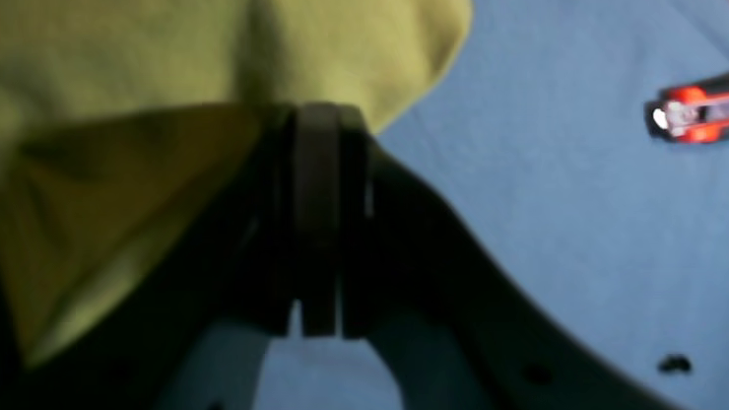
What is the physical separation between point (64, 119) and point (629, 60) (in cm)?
27.0

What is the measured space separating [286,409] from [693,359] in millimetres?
241

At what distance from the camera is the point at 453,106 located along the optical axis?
0.736ft

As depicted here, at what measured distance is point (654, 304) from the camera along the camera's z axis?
0.293 meters

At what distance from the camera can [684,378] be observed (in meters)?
0.306

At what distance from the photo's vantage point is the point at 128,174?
0.124 meters

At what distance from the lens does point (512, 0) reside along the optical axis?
24.3cm

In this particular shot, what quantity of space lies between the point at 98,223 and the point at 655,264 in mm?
275

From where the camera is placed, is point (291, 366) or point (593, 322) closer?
point (291, 366)

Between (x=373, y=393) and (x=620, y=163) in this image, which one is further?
(x=620, y=163)

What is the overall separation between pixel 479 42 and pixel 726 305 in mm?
227

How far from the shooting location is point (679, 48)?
311 millimetres

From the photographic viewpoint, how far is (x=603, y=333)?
27.0 centimetres

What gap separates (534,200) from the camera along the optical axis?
0.248 metres

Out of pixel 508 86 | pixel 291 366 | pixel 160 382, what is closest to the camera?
pixel 160 382

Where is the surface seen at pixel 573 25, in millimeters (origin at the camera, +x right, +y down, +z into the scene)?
(101, -87, 263)

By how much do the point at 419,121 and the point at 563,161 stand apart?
0.273 feet

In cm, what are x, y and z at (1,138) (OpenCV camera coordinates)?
(-8.2, -1.5, 11.6)

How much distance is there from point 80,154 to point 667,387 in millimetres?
304

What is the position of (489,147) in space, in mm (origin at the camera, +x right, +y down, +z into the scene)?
(53, -25, 234)

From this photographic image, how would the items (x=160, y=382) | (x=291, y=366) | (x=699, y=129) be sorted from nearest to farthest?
1. (x=160, y=382)
2. (x=291, y=366)
3. (x=699, y=129)

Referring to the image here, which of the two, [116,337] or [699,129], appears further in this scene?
[699,129]

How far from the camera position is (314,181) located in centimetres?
9.6
